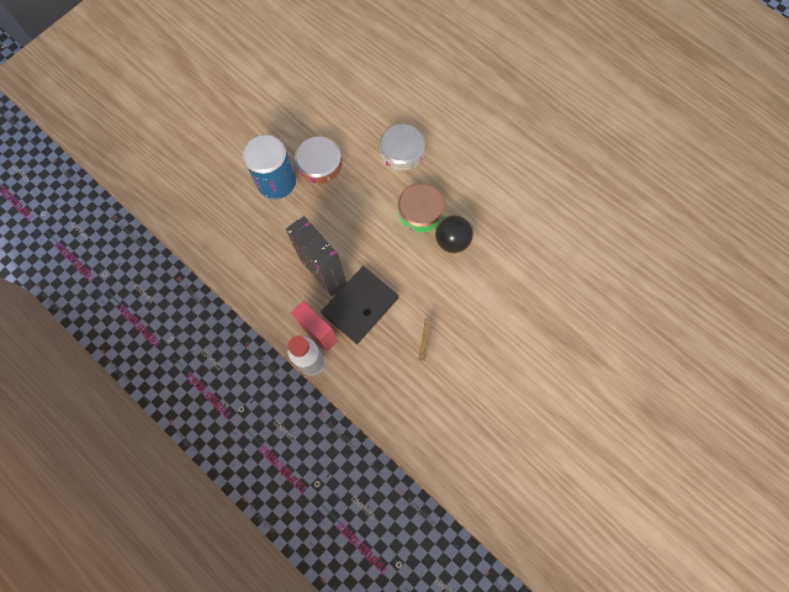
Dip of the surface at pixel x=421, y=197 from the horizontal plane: 0 deg
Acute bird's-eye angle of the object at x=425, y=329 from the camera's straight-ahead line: 13 deg
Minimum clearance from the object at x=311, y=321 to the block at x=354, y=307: 13 millimetres
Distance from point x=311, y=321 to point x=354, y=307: 105 millimetres
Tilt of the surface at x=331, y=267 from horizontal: 89 deg
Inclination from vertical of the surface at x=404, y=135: 90 deg
